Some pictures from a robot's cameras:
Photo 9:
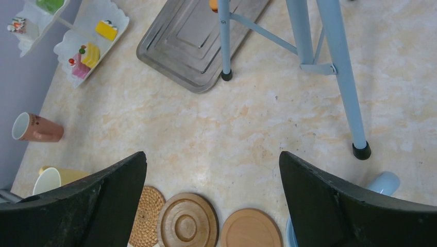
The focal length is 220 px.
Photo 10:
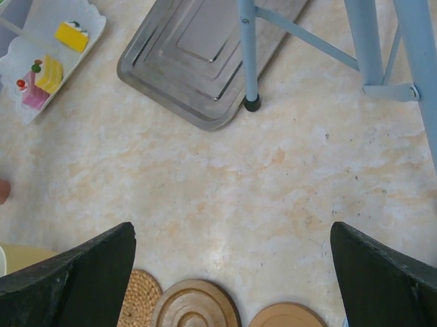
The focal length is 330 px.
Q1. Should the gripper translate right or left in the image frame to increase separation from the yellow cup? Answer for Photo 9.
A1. Right.

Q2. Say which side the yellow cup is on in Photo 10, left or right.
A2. Left.

